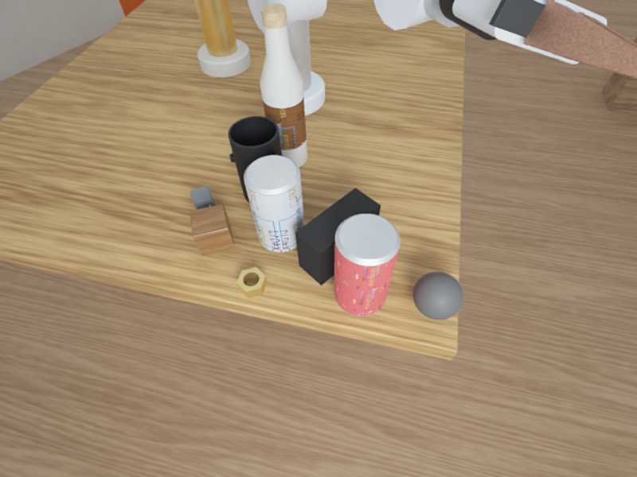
distance camera to the bottle near (283, 85): 501 millimetres
the nut near (250, 276) observed depth: 486 millimetres
the can near (364, 262) camera distance: 362 millimetres
estimated depth of the spot at pixel (446, 278): 423 millimetres
sensor-to-spot at pixel (171, 183) distance: 604 millimetres
closer to camera (the spot at pixel (245, 3) vs the spot at pixel (356, 248)): The spot at pixel (356, 248)
depth separation the spot at pixel (404, 9) to the spot at pixel (313, 212): 145 millimetres
the spot at pixel (158, 56) depth value: 848 millimetres
